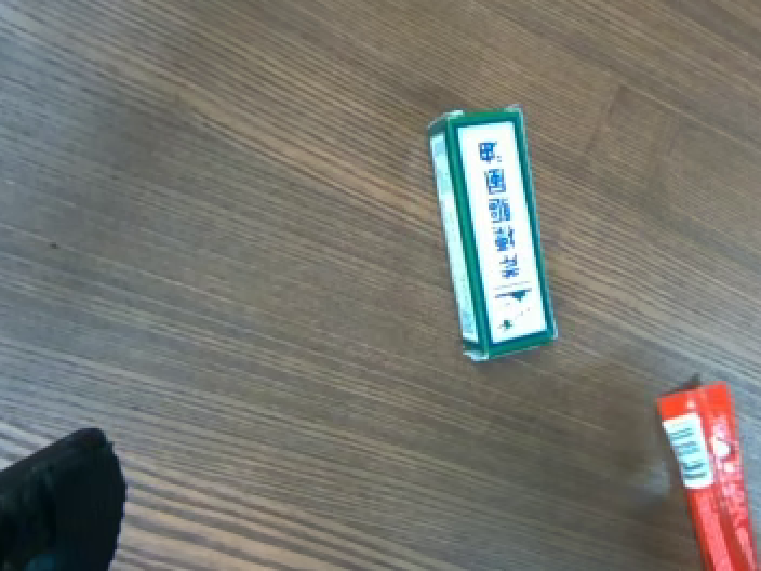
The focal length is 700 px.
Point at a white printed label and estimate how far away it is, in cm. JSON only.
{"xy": [494, 165], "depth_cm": 27.2}
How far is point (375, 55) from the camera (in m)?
0.29
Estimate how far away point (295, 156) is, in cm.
27.5
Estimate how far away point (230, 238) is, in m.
0.27
